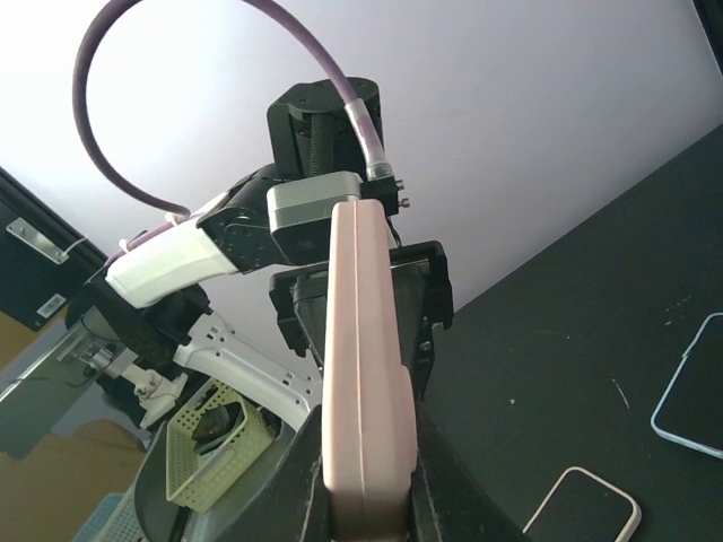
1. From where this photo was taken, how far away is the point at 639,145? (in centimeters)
roughly 73.2 centimeters
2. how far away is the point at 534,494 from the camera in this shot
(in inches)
roughly 18.1 inches
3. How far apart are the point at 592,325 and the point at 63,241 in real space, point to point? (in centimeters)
roughly 84.5 centimeters
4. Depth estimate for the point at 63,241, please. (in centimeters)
roughly 75.9 centimeters
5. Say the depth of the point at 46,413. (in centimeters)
roughly 87.4 centimeters
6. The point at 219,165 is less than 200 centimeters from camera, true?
yes
